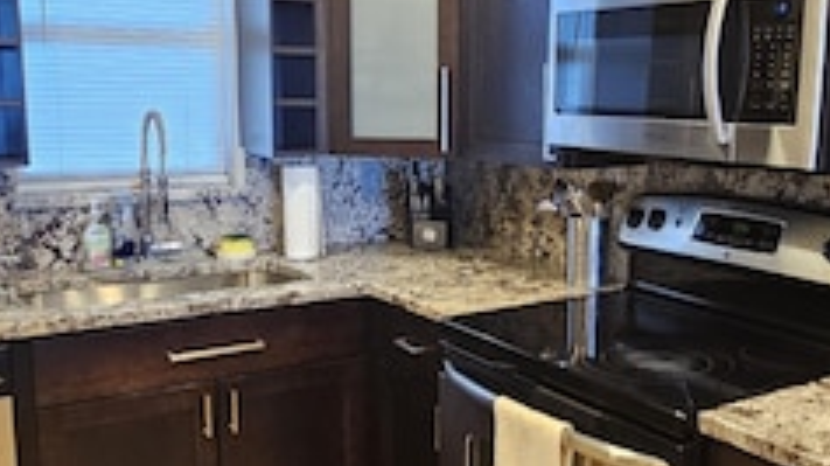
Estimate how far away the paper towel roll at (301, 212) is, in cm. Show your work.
Edge pixels: (300, 162), (303, 262)
Real span ≈ 32.4 cm
Span in pixels = sqrt((303 - 300)^2 + (262 - 162)^2) = 100 px
Focal length ≈ 930 px
Depth = focal length * real span / span in pixels = 930 * 32.4 / 100 = 301.3 cm
